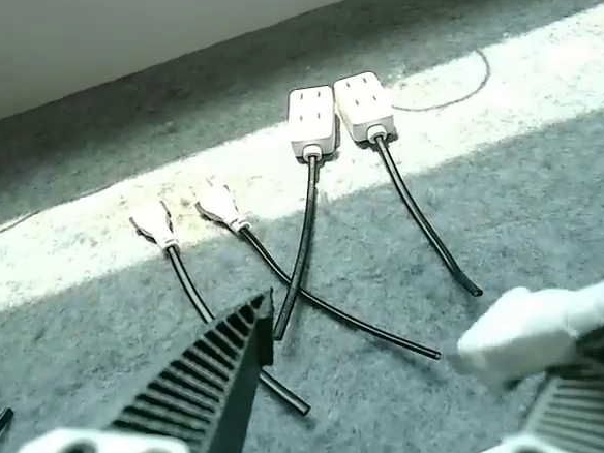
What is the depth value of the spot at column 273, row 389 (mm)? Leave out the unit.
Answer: 209
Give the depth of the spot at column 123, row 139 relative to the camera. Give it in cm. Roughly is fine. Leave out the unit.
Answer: 36
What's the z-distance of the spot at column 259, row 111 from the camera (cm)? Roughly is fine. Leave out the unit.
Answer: 35
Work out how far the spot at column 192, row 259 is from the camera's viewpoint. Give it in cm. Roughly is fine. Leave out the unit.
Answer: 27
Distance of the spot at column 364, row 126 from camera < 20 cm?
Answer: Nope.
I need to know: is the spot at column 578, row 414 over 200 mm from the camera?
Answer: Nope.
